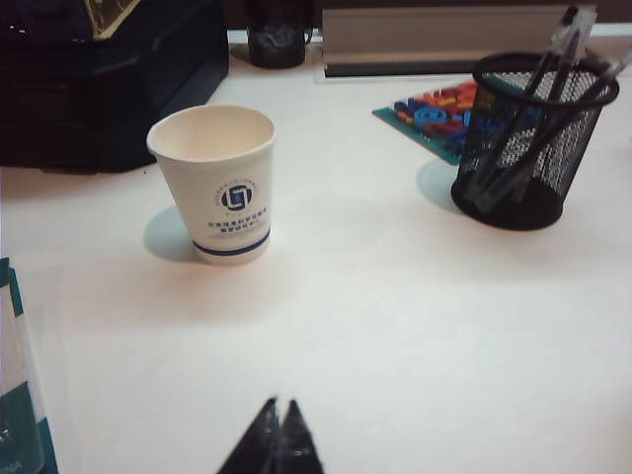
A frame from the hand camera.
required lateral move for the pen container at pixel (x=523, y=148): right
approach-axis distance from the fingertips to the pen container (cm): 22
